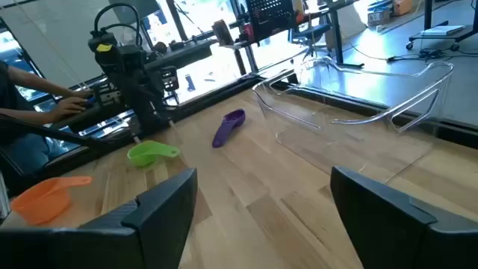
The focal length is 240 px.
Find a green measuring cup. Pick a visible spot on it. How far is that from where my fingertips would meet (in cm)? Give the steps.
Where the fingertips would meet: at (267, 177), depth: about 10.9 cm
Green measuring cup: at (143, 153), depth: about 52.7 cm
Forward = object depth - fingertip depth = 52.7 - 10.9 = 41.8 cm
Right of the fingertips: about -22.8 cm
Down from the fingertips: about 2.0 cm
Distance = sqrt(forward^2 + right^2 + down^2) = sqrt(41.8^2 + (-22.8)^2 + 2.0^2) = 47.7 cm
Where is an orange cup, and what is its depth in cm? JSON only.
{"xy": [39, 205], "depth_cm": 45.6}
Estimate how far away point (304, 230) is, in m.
0.28
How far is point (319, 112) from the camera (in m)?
0.51
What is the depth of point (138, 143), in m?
0.69
